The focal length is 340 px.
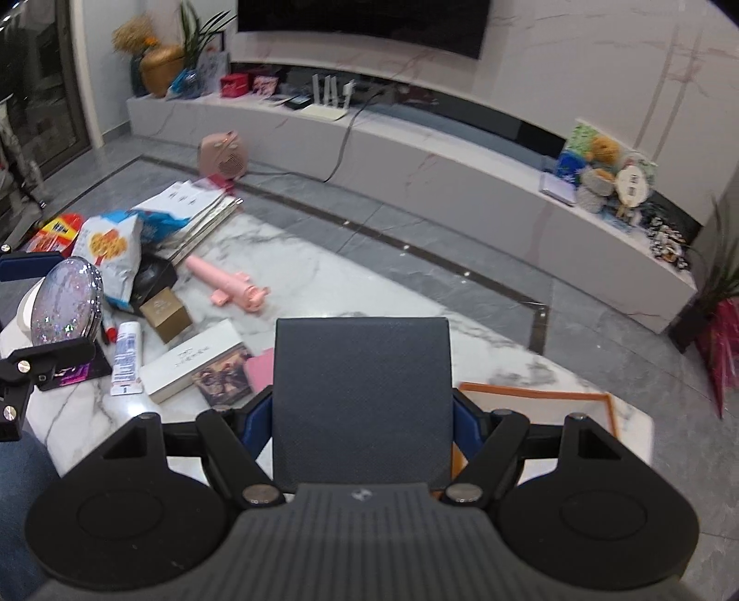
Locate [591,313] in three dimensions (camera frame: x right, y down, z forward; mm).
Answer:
(937, 16, 1193)

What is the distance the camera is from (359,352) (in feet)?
0.384

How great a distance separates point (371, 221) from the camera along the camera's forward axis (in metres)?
1.399

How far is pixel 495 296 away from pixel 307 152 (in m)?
1.037

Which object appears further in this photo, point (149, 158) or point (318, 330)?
point (149, 158)

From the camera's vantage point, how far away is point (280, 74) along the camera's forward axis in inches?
58.15

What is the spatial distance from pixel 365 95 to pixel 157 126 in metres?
1.508

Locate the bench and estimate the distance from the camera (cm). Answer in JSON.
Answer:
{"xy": [323, 277], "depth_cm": 60.4}

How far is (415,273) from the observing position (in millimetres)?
1234

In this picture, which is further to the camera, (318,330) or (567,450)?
(318,330)

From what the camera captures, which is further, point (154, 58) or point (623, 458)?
point (154, 58)

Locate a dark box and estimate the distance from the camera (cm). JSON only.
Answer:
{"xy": [361, 397], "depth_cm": 11.3}

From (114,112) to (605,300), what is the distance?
3.440m

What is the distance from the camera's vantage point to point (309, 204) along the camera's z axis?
1453 millimetres

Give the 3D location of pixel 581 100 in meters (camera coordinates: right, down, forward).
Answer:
(0.851, -0.810, 0.959)

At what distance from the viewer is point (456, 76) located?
115.1 centimetres

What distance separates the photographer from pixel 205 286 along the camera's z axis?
56.2 centimetres

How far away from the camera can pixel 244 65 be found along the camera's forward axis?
151.3cm

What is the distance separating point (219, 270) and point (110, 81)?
2645 mm
